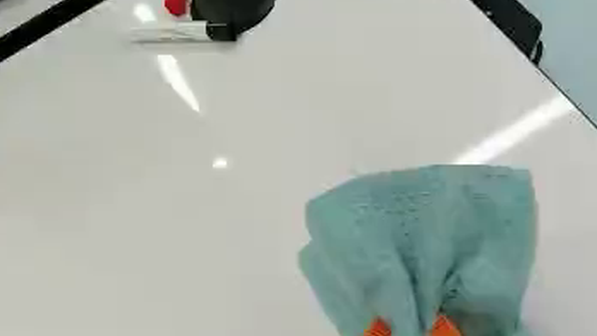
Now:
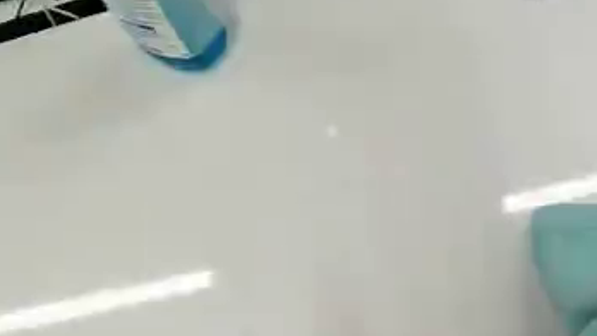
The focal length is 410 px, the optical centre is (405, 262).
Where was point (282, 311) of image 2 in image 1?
out of view
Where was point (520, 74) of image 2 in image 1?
[229, 137]
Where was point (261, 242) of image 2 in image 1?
out of view
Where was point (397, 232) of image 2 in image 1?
out of view
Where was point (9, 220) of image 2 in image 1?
out of view
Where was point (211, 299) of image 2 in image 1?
out of view
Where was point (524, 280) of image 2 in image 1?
out of view
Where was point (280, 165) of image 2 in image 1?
out of view
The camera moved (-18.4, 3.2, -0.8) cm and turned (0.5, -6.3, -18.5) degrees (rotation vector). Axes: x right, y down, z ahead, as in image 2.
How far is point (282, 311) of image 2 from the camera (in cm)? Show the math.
In image 1: out of view, so can't triangulate
Estimated depth ≈ 33.4 cm
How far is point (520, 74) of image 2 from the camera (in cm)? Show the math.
In image 1: (229, 137)
Lens distortion: small
With the camera's turn undone = (229, 137) rotated by (-0.5, 6.3, 18.5) degrees = (325, 105)
Disparity in x = 325 - 520 = -195 px
Pixels from centre = 325 - 405 = -80 px
Depth = (focal length * move right - pixels from centre * move ahead) / disparity = (410 * (-18.4) - (-80) * (-0.8)) / (-195) = (-7544 - 64) / (-195) = -7608 / (-195) = 39.0 cm
